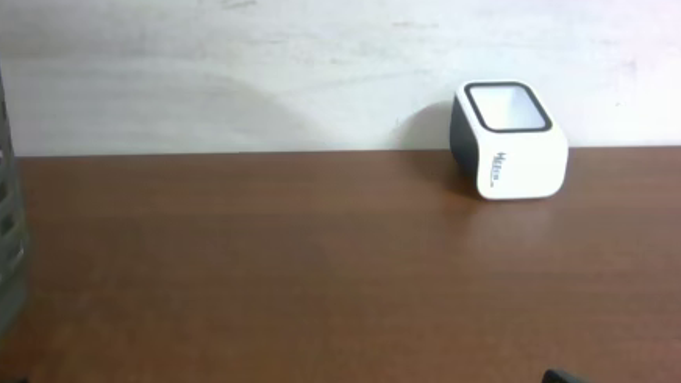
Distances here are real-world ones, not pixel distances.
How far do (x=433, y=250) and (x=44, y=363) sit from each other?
0.313 metres

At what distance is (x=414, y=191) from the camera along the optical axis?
1.785 ft

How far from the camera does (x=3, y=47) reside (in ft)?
1.780

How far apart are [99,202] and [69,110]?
0.155 meters

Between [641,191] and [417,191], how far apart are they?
23.3cm

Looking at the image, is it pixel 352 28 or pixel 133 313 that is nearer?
pixel 133 313

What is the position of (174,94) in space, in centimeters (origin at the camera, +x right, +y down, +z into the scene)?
(-19.6, -11.4, 58.7)

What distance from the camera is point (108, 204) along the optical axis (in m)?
0.498

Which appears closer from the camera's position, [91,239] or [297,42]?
[91,239]

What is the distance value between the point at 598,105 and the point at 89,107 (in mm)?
609

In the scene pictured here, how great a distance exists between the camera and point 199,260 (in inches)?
16.47

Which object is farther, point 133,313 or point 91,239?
point 91,239

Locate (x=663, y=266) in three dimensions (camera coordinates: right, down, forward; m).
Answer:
(0.265, 0.063, 0.440)

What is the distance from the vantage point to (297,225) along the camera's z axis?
18.68 inches

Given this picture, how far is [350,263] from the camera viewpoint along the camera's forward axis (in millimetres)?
426

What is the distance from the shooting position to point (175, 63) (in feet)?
1.876

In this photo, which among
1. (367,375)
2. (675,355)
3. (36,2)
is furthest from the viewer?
(36,2)

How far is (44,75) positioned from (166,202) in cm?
22.5

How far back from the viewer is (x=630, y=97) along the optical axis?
0.644 meters

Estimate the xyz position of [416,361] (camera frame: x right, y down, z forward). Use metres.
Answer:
(0.049, 0.111, 0.330)

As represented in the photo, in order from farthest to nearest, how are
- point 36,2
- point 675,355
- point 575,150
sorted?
1. point 575,150
2. point 36,2
3. point 675,355

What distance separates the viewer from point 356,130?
62.9 cm

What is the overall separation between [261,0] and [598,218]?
407 mm
